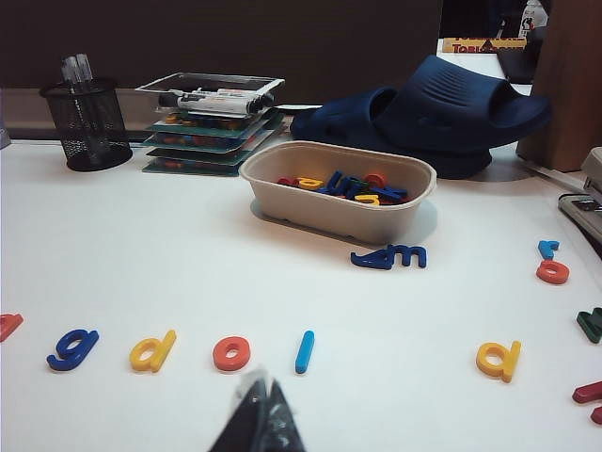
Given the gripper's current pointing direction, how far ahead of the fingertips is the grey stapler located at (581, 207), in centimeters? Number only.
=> 30.1
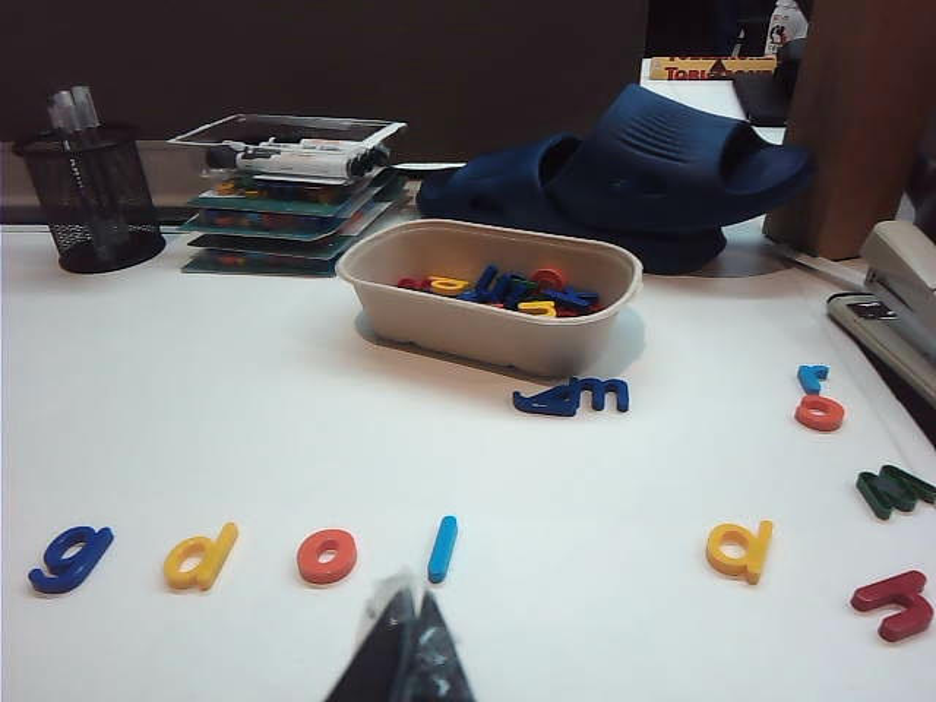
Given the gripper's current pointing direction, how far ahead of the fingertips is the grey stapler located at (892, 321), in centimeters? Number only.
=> 29.6
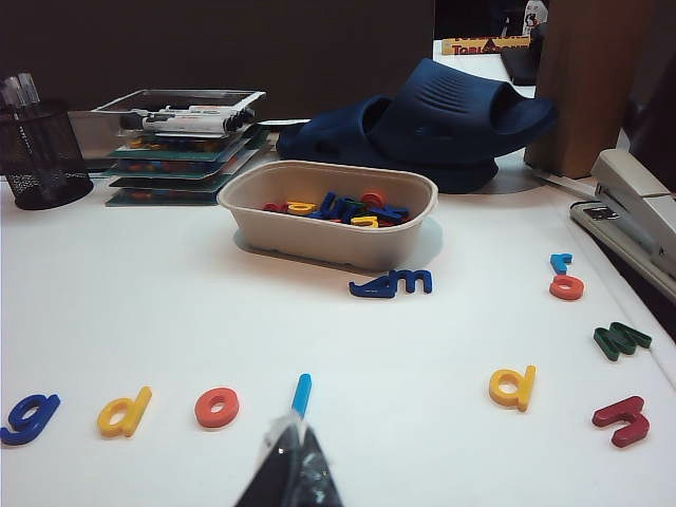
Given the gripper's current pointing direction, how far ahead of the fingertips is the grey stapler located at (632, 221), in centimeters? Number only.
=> 28.3
